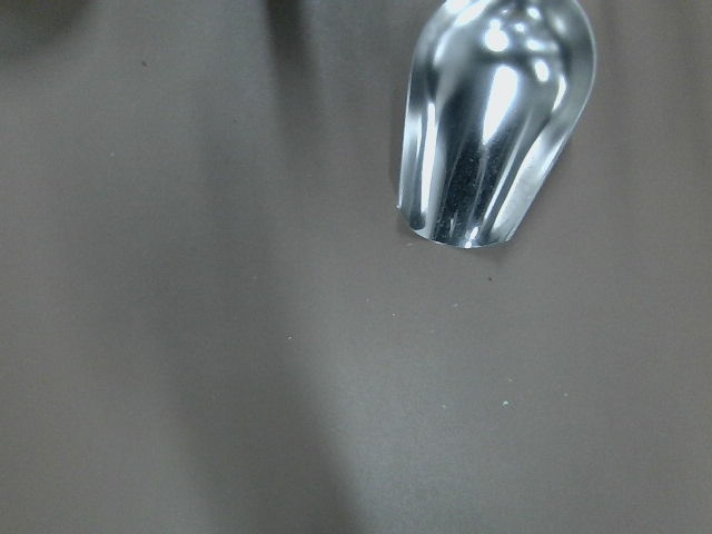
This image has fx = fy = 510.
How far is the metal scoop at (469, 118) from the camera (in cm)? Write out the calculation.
True span ~ 9.2 cm
Endpoints: (407, 111), (573, 130)
Span in the image = sqrt((573 - 407)**2 + (130 - 111)**2) = 167 px
Depth = focal length * true span / span in the image = 510 * 9.2 / 167 = 28.1 cm
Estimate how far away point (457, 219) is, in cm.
30.4
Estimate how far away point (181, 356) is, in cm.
32.5
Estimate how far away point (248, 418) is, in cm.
32.8
